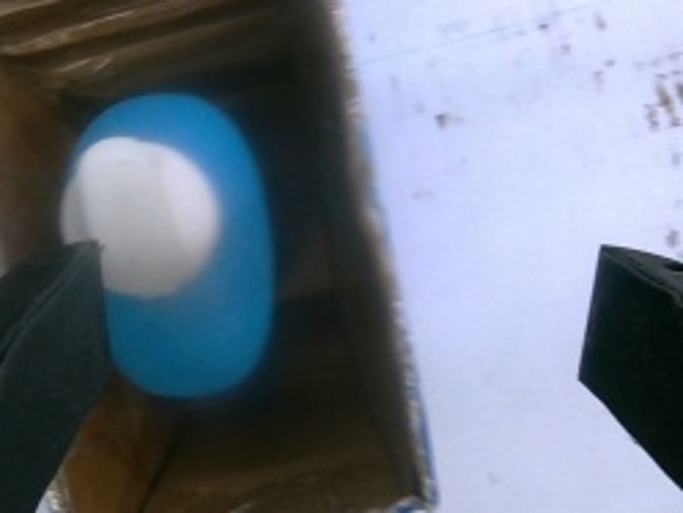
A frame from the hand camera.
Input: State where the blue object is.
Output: The blue object is inside an open brown box.
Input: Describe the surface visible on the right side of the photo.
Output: It is a pale, whitish surface with scattered dark marks and specks.
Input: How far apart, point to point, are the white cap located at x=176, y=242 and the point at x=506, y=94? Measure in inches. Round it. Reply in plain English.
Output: The white cap located at x=176, y=242 and the point at x=506, y=94 sit about 10 inches from each other.
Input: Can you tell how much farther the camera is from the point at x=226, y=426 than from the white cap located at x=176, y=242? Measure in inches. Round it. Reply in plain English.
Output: The point at x=226, y=426 sits deeper in the scene than the white cap located at x=176, y=242, by 6 inches.
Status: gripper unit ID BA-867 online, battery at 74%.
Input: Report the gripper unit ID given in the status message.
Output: The gripper unit ID is BA-867.
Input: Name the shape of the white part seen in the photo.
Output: Roughly round
